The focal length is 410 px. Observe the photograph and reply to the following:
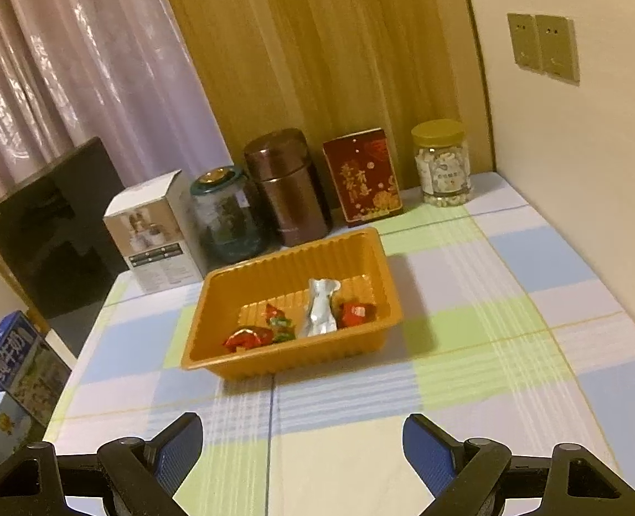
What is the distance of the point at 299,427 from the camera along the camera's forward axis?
42.3cm

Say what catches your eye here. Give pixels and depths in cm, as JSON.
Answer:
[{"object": "snacks", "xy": [323, 309], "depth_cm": 50.9}]

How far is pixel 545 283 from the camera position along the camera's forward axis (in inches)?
19.52

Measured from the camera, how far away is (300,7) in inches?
24.19

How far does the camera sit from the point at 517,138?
0.65m

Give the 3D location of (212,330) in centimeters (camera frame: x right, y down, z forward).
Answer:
(-14.5, 9.8, 55.3)

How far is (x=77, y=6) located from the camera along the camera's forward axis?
117.7 cm

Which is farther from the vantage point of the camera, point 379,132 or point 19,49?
point 19,49

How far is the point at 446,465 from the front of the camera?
0.09 metres

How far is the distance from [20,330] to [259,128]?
2.646ft

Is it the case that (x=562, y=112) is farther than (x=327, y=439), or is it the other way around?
(x=562, y=112)

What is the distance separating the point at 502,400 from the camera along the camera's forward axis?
0.38 meters

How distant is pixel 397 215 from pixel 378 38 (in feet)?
1.06

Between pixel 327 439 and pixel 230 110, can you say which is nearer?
pixel 327 439

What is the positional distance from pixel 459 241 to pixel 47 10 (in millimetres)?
1694

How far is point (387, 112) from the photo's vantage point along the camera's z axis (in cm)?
72.5

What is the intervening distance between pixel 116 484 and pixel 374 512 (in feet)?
1.07

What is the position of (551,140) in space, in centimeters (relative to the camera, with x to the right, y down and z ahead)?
(34.5, -18.6, 53.1)
